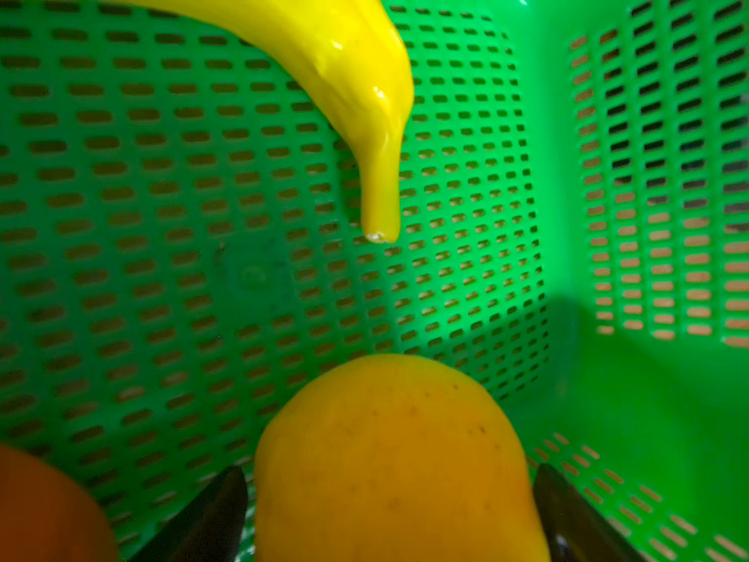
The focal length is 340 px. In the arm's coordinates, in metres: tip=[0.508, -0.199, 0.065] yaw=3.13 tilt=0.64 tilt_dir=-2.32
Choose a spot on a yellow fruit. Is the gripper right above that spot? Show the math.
Yellow fruit: at (395, 460)
Where the gripper would land: (383, 485)
Gap right in the picture ~ -0.009 m, after correcting for the viewing angle (in raw pixels, the point is right of the landing spot)
Gap up in the picture ~ 0.019 m
Picture right, in the arm's axes = (cos(yaw), sin(yaw)) = (cos(3.13), sin(3.13)) = (-1.000, 0.012)
Picture up, in the arm's axes = (-sin(yaw), cos(yaw)) = (-0.012, -1.000)
Move = gap right * picture right + gap up * picture up = -0.009 * (-1.000, 0.012) + 0.019 * (-0.012, -1.000) = (0.009, -0.019) m
New position = tip + move = (0.508, -0.199) + (0.009, -0.019) = (0.517, -0.218) m
Length of the move = sqrt(0.009**2 + (-0.019)**2) = 0.021 m
Lined up (within 0.02 m)? 0.021 >= 0.02, so no
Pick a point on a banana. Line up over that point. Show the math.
Banana: at (355, 68)
Where the gripper would land: (383, 485)
Gap right in the picture ~ -0.005 m
Gap up in the picture ~ 0.110 m
Picture right, in the arm's axes = (cos(yaw), sin(yaw)) = (cos(3.13), sin(3.13)) = (-1.000, 0.012)
Picture up, in the arm's axes = (-sin(yaw), cos(yaw)) = (-0.012, -1.000)
Move = gap right * picture right + gap up * picture up = -0.005 * (-1.000, 0.012) + 0.110 * (-0.012, -1.000) = (0.004, -0.110) m
New position = tip + move = (0.508, -0.199) + (0.004, -0.110) = (0.512, -0.309) m
Length of the move = sqrt(0.004**2 + (-0.110)**2) = 0.110 m
Lined up to begin with (within 0.02 m)? 0.110 >= 0.02, so no
